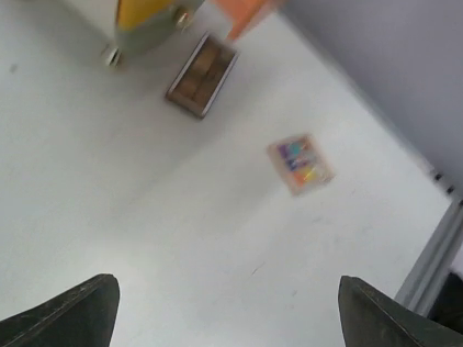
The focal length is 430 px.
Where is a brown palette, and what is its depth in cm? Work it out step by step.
Position in the image: (195, 89)
Edges: (185, 65), (221, 87)
Size in pixels = √((221 - 185)² + (87 - 65)²) = 42 px
True size ≈ 5.0 cm
Depth = focal length × true size / size in pixels = 430 × 5.0 / 42 = 51.2 cm
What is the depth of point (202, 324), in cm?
42.6
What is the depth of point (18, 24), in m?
0.45
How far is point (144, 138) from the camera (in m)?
0.47
